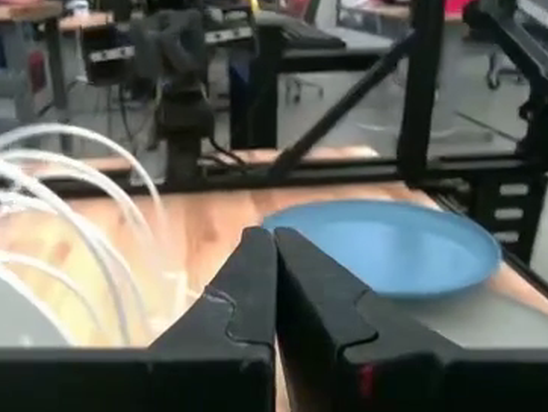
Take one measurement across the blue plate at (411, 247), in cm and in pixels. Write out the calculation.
Actual size ~ 28.1 cm
Opposite edges: (266, 218), (495, 272)
Size in the image = sqrt((495 - 266)**2 + (272 - 218)**2) = 235 px
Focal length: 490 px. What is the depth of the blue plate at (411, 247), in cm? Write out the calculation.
Depth = focal length * actual size / size in the image = 490 * 28.1 / 235 = 58.6 cm
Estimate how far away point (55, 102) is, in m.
2.980
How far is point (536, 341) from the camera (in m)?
0.438
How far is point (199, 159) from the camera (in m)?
0.769
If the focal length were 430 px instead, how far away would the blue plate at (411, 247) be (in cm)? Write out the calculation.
Depth = focal length * actual size / size in the image = 430 * 28.1 / 235 = 51.4 cm
